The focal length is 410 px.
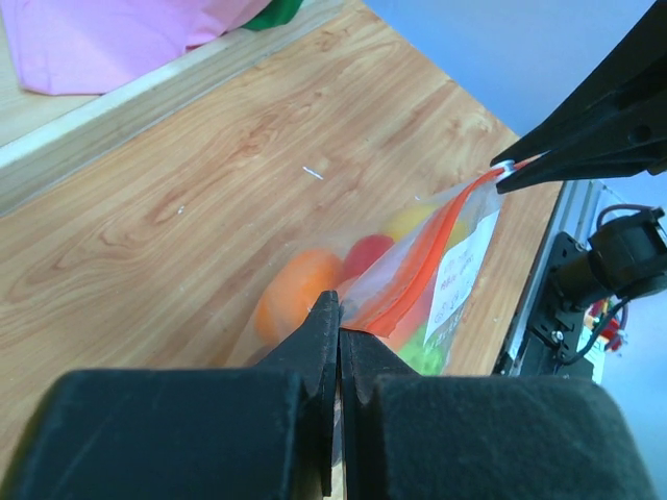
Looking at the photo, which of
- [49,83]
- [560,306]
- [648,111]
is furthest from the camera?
[560,306]

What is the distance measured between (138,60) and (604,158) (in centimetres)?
44.7

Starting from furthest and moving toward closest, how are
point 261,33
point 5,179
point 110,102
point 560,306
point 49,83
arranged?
1. point 560,306
2. point 261,33
3. point 49,83
4. point 110,102
5. point 5,179

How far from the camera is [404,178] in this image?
0.531m

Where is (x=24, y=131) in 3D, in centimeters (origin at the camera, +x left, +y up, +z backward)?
(27.7, 10.7, -35.3)

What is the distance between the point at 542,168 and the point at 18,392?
36.3cm

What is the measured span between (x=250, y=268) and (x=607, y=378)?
1.519ft

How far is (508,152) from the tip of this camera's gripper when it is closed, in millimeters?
151

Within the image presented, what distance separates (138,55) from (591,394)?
20.41 inches

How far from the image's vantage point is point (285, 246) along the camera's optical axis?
412mm

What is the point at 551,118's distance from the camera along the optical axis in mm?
211

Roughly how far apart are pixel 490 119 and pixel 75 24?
0.595m

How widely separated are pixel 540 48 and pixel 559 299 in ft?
1.354

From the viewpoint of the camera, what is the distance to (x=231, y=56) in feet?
1.493

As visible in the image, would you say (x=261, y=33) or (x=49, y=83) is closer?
(x=49, y=83)

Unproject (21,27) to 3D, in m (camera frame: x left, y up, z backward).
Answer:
(0.311, 0.221, -0.394)

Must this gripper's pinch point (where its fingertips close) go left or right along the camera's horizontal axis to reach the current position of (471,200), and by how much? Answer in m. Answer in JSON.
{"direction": "right", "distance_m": 0.079}

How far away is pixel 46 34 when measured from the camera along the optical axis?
1.320 feet

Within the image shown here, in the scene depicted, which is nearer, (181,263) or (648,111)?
(648,111)

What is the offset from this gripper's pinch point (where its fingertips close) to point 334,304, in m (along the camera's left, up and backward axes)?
(0.001, 0.002, 0.018)

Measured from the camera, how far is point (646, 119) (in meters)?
0.176

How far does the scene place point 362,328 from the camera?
0.110 metres

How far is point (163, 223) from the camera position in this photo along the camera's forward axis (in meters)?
0.371

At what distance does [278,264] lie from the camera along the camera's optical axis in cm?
40.0

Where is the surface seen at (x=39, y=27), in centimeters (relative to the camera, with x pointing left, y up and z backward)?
(30.1, 22.6, -40.3)

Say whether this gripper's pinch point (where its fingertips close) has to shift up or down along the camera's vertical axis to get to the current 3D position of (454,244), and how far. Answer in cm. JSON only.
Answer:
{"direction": "up", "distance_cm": 2.4}
